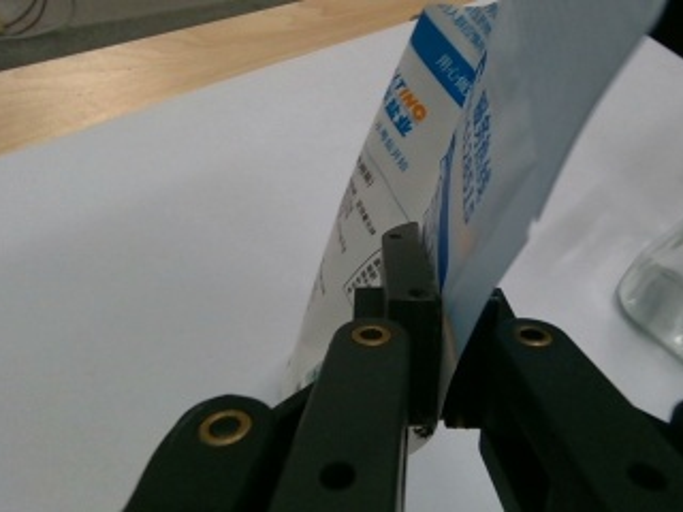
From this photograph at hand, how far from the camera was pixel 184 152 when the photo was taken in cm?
26.6

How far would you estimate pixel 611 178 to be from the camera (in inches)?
13.34

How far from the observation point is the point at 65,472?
17.1 cm

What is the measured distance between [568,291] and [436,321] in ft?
0.72

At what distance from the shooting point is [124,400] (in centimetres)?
18.8

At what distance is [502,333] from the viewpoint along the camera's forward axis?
0.07 meters

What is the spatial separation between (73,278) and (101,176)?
0.06m

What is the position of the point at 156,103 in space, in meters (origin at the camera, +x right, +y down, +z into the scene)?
(-0.109, -0.091, 0.283)

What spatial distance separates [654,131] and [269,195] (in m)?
0.35

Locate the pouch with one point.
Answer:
(447, 182)

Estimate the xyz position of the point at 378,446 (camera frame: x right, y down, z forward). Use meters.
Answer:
(0.004, 0.022, 0.053)

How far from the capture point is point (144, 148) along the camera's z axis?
0.26 meters

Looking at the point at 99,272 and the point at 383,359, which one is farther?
the point at 99,272

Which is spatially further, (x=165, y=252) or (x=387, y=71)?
(x=387, y=71)

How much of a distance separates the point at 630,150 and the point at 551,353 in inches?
14.89

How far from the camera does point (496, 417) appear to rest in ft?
0.25

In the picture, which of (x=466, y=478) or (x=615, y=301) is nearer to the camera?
(x=466, y=478)

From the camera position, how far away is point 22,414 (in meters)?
0.18
